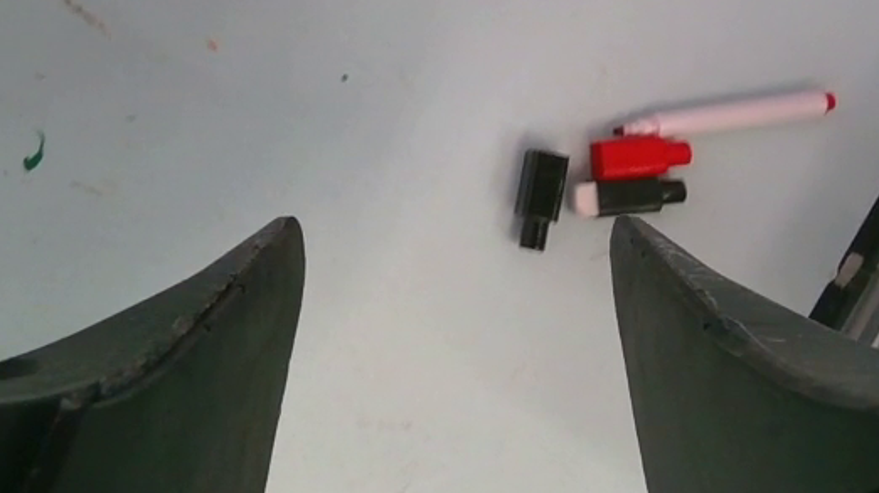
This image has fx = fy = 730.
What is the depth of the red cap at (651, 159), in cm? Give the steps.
Actual size ≈ 3.6 cm
Edges: (591, 159), (691, 159)
Size in the image = 691 - 591 = 100 px
Depth = focal length * actual size / size in the image = 730 * 3.6 / 100 = 26.3 cm
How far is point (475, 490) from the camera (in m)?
0.241
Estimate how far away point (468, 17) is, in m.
0.249
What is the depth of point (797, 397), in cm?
6.5
